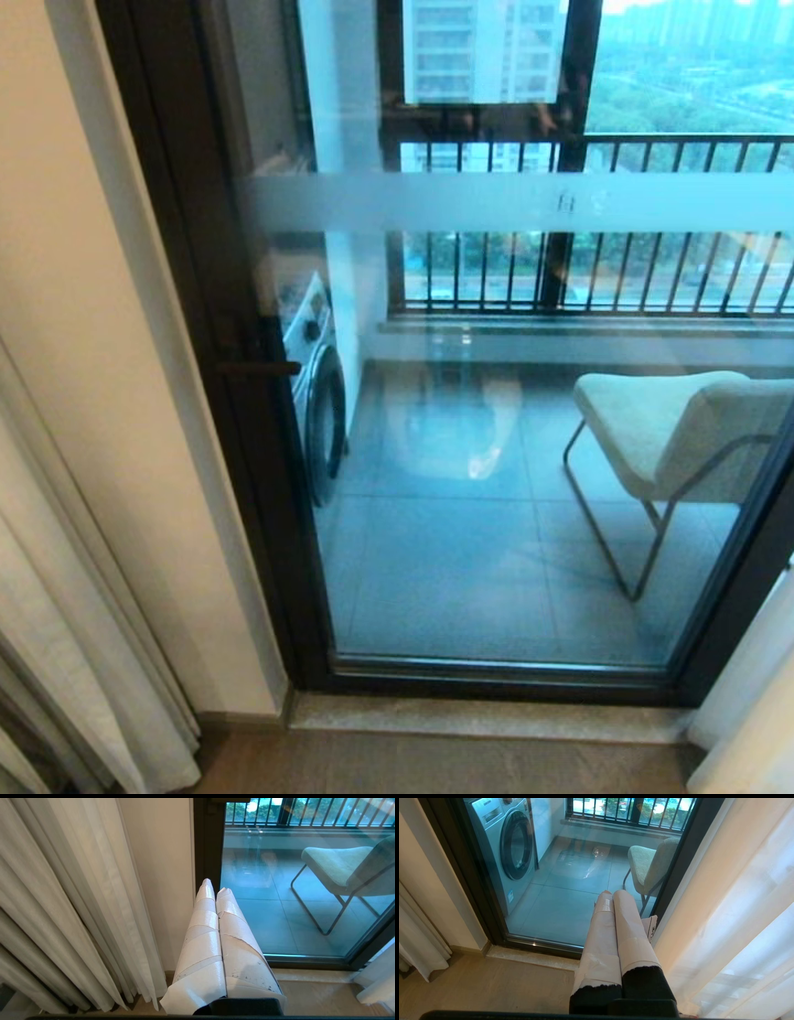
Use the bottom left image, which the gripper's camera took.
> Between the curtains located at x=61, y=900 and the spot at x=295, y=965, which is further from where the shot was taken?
The spot at x=295, y=965
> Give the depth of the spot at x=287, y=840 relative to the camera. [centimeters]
77.0 centimeters
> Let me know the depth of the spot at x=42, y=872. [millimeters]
501 millimeters
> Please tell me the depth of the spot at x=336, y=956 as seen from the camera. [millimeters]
1286 millimeters
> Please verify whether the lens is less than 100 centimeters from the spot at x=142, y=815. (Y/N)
Y
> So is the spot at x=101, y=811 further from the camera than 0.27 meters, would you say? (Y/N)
Y
